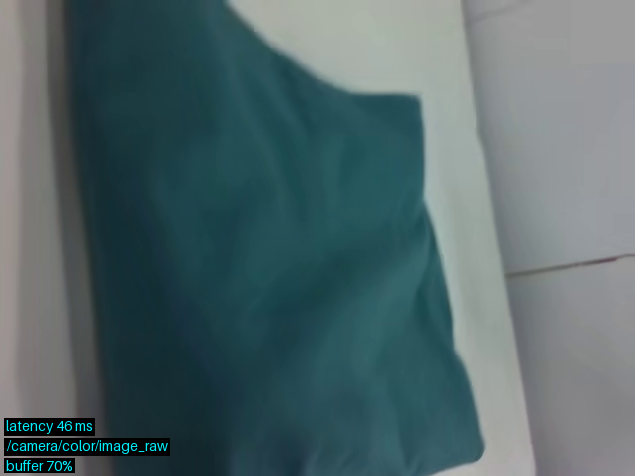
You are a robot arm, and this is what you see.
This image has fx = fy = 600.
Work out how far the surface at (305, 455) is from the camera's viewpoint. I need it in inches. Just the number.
8.4

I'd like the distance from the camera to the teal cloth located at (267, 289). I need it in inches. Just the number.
8.7

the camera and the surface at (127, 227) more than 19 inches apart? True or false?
False.

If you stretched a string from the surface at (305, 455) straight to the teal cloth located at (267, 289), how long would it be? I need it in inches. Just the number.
2.4

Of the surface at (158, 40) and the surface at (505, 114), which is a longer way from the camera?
surface at (505, 114)

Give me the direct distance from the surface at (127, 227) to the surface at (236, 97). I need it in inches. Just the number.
2.7

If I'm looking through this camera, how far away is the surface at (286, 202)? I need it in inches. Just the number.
9.6

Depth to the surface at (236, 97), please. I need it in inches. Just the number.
9.0

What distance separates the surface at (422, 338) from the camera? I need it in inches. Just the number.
13.8

